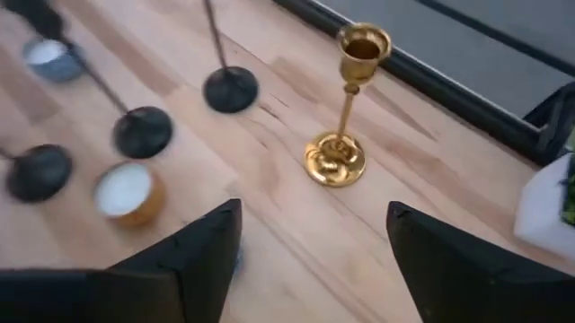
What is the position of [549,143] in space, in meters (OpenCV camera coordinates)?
(0.267, -0.020, 0.294)

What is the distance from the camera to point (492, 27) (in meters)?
1.637

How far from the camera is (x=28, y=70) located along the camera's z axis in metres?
0.390

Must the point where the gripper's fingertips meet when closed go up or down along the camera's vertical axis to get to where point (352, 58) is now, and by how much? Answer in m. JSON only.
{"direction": "up", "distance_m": 0.079}

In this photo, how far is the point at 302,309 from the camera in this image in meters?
0.245

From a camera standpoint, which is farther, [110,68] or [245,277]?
[110,68]

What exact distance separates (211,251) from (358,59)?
0.449 ft

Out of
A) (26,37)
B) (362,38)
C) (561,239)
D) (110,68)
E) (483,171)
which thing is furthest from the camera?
(26,37)

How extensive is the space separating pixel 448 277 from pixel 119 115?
38.2cm

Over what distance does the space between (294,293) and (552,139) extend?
30.2cm

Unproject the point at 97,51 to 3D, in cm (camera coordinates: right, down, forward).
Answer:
(-26.6, -15.5, 40.1)

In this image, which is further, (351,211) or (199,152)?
(199,152)

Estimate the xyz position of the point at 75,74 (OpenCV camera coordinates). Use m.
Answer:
(-0.277, -0.116, 0.375)

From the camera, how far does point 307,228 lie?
278 mm

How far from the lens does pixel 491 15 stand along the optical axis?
168.2cm

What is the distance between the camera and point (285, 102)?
348mm

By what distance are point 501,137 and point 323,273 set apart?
244 mm

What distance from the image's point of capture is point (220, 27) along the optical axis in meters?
0.412

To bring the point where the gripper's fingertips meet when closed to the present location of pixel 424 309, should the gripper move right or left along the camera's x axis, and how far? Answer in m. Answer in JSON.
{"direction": "right", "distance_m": 0.028}

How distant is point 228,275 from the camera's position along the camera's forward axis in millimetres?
90

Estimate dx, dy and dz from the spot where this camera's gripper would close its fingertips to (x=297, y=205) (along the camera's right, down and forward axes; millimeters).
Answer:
(-1, 23, 180)

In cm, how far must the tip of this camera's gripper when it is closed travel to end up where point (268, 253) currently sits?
17.5

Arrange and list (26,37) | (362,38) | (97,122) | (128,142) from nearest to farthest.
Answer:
1. (362,38)
2. (128,142)
3. (97,122)
4. (26,37)

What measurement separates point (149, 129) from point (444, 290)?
0.325m

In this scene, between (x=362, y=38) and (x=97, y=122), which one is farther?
(x=97, y=122)

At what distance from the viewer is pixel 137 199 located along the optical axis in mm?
265

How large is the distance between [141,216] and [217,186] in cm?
7.6
